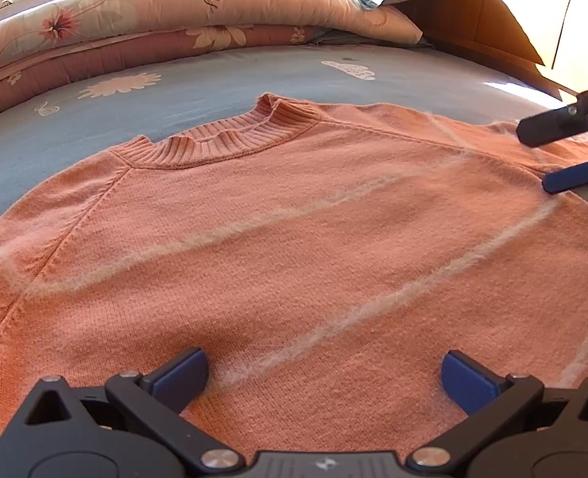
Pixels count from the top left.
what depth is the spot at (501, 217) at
It's 8.8 inches away.

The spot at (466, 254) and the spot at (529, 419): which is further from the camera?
The spot at (466, 254) is more distant.

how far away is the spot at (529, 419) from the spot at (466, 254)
It's about 5.2 inches.

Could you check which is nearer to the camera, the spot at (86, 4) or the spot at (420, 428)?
The spot at (420, 428) is nearer.

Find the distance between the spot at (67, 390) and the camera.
The camera is 3.0 inches from the spot at (67, 390).

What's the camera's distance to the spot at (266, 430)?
Somewhere near 4.6 inches.

